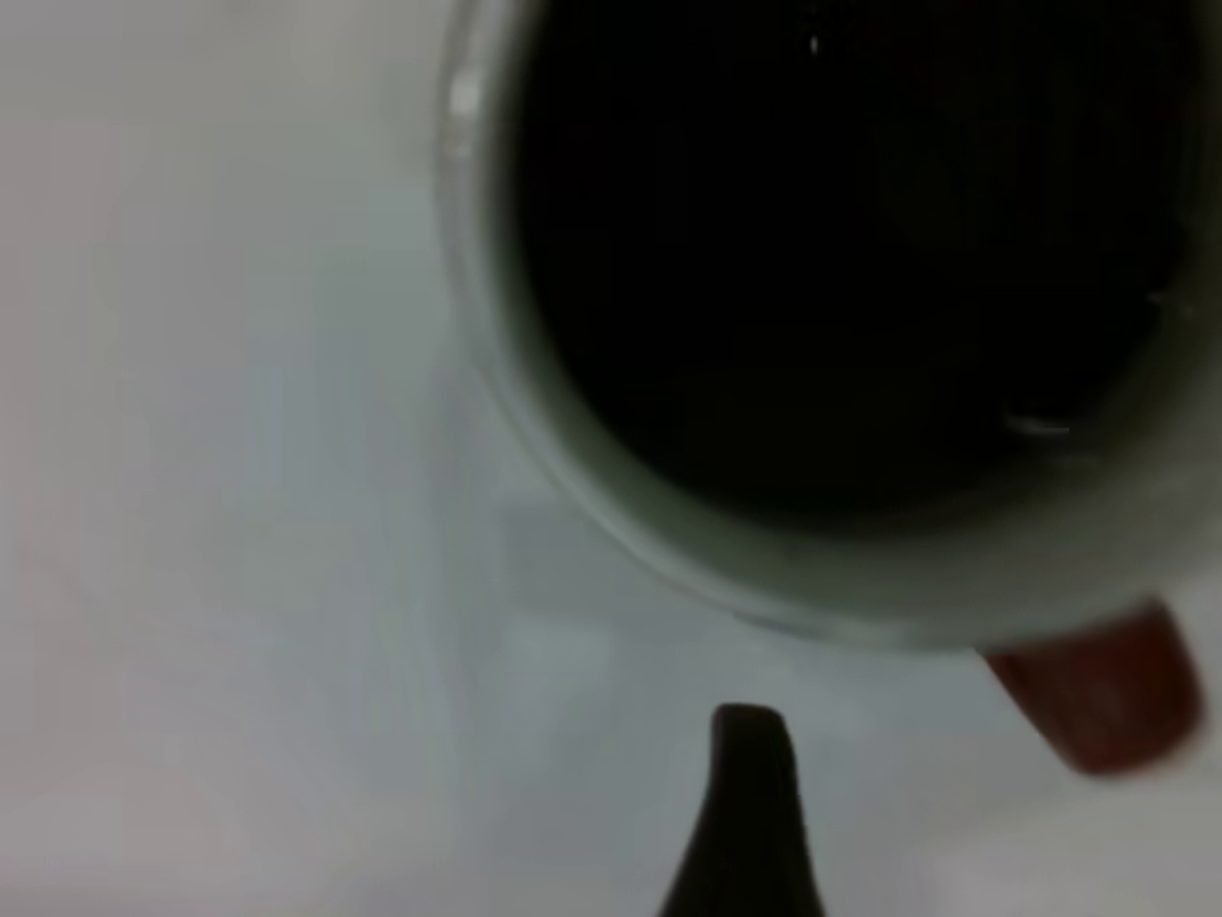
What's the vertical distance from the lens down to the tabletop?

The camera is 202 millimetres above the tabletop.

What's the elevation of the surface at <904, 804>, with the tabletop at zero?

The surface at <904, 804> is 0 millimetres above the tabletop.

